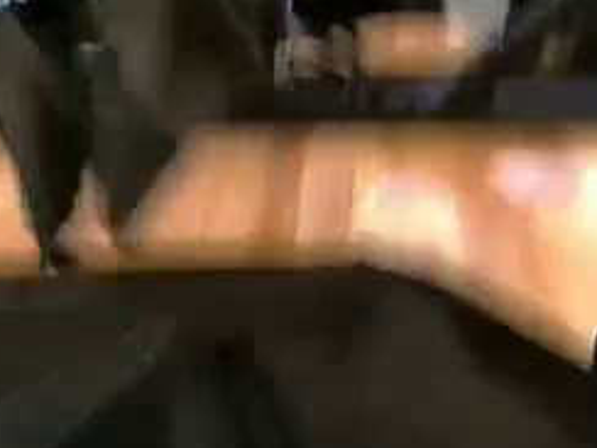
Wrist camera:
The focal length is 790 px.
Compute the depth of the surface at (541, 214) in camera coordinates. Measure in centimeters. 43.6 centimeters
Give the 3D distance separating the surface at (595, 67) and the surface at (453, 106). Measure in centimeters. 12.2 centimeters
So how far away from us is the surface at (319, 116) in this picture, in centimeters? 54.2 centimeters
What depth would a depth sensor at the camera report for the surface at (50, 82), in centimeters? 24.2 centimeters
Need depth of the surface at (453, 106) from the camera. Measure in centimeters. 53.2 centimeters
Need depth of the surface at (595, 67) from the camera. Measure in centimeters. 56.8 centimeters
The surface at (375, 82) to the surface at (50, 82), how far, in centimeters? 33.0 centimeters
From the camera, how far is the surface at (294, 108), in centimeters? 54.4 centimeters
